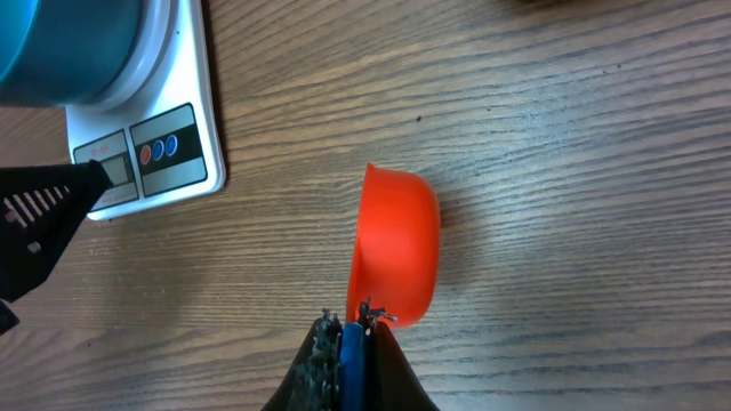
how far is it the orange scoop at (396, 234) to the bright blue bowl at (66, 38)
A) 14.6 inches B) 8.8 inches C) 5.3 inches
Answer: B
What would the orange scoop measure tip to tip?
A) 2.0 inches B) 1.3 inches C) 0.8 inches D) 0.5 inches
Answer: A
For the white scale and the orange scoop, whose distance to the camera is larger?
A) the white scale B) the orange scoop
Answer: A
